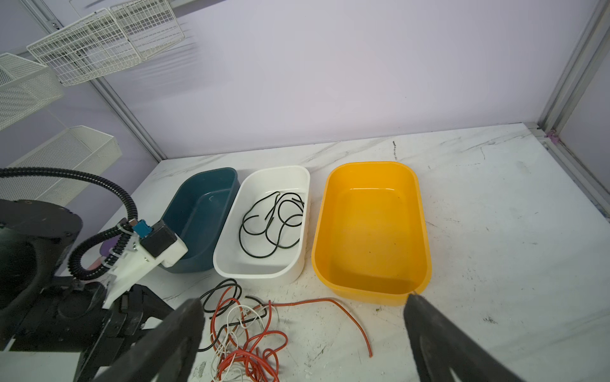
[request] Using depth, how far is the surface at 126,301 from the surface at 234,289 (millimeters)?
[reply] 180
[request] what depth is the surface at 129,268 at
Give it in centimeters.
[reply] 24.3
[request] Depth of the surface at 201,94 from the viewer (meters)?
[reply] 0.638
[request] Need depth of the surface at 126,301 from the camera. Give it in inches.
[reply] 9.2
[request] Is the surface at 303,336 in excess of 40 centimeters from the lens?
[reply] no
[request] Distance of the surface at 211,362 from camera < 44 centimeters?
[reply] yes
